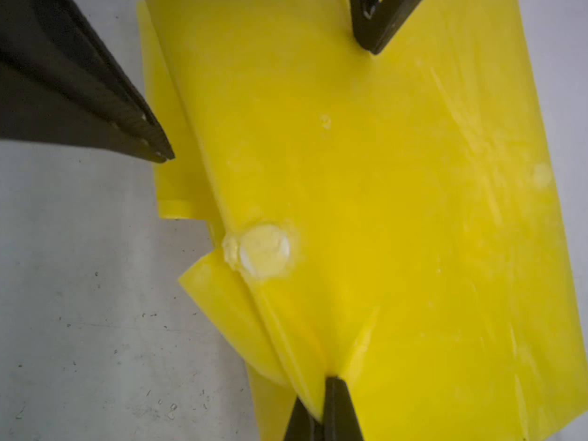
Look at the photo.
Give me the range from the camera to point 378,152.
Approximately 12.0 cm.
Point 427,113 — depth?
It's 13.3 cm away.
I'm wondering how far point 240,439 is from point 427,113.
My estimate is 19.1 cm.
